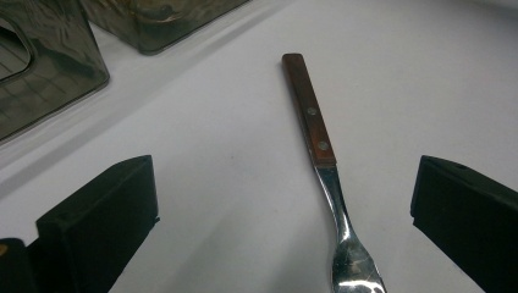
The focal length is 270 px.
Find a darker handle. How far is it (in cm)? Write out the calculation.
Pixel: (304, 98)
Edges: (298, 113), (318, 106)
Span in the image = √((318 - 298)² + (113 - 106)²) = 21 px
Real span ≈ 1.4 cm
Depth = focal length × real span / span in the image = 270 × 1.4 / 21 = 18.0 cm
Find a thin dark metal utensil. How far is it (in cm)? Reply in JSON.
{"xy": [354, 275], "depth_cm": 11.7}
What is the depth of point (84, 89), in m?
0.164
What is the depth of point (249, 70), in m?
0.200
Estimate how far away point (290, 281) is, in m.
0.118
